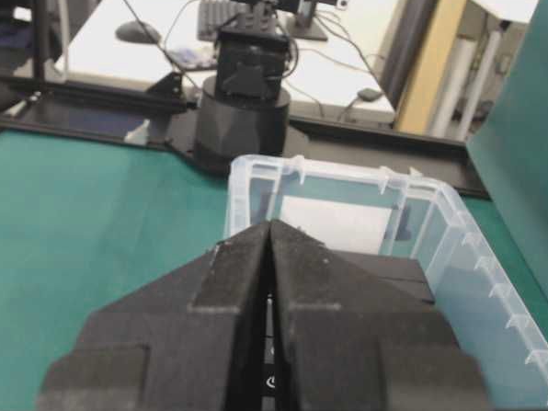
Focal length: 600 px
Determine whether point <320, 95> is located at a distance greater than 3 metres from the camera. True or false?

false

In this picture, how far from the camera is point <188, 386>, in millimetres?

78

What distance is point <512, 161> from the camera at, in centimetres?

81.3

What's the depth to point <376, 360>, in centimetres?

7.9

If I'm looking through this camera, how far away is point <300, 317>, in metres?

0.091

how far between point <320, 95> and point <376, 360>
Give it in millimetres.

1199

